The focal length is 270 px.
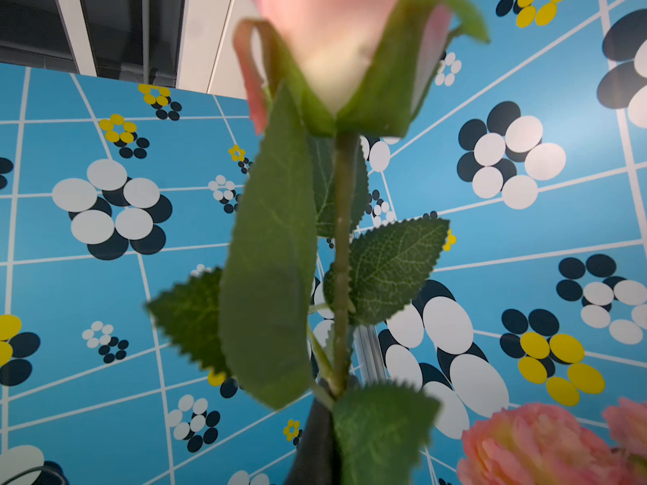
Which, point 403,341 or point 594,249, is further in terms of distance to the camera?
point 403,341

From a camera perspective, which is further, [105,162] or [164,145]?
[164,145]

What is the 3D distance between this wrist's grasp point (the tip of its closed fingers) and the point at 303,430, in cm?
2.6

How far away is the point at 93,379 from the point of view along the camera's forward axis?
0.370 metres

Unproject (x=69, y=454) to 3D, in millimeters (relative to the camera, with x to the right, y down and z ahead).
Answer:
(-314, 245, 347)

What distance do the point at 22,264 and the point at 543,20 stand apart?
69.2 cm

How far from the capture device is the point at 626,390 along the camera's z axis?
0.292m

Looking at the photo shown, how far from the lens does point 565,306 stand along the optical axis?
1.068 feet

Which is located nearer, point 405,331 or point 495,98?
point 495,98

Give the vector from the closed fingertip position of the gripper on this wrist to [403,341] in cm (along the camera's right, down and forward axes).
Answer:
(15.8, 13.5, 44.3)

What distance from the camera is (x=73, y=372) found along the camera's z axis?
359 millimetres

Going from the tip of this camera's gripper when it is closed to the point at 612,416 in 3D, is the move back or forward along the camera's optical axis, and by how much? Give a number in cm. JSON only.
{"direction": "forward", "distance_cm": 4.3}

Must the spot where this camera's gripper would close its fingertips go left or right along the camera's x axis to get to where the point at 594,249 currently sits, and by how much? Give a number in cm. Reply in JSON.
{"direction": "right", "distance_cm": 30.1}

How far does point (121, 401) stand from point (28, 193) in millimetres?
287

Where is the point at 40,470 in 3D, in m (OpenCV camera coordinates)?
(-0.333, 0.250, 0.332)

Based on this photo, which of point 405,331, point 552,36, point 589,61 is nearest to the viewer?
point 589,61

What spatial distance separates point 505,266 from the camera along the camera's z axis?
0.373 m

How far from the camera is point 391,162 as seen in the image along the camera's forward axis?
51.2 centimetres

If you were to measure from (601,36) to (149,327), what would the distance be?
2.135 ft

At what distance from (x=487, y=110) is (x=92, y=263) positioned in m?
0.586

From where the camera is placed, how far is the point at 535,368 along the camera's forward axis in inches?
14.18

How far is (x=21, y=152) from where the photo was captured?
0.366m

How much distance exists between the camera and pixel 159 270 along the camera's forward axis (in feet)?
1.412

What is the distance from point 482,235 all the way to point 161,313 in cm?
42.7

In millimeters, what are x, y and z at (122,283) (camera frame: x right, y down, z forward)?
(-292, 55, 402)

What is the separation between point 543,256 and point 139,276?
1.839 ft

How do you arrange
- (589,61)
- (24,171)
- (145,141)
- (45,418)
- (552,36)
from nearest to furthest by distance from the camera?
(589,61)
(552,36)
(45,418)
(24,171)
(145,141)
